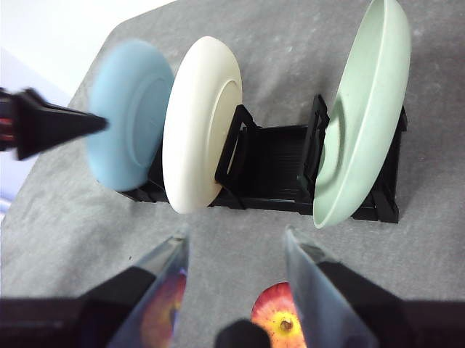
Relative to where the gripper currently aims, the apple seen at column 273, row 313 lies 1 inch right and 5 inches down.
With the gripper as reference, the blue plate seen at column 133, row 83 sits to the left.
Measured along the approach axis, the fingertips are short of the apple seen at column 273, row 313 by 4 inches.
The gripper's remaining advance to be level with the blue plate seen at column 133, row 83 is 10 inches.
In the camera picture, the jaws need to travel toward the blue plate seen at column 133, row 83 by going up.
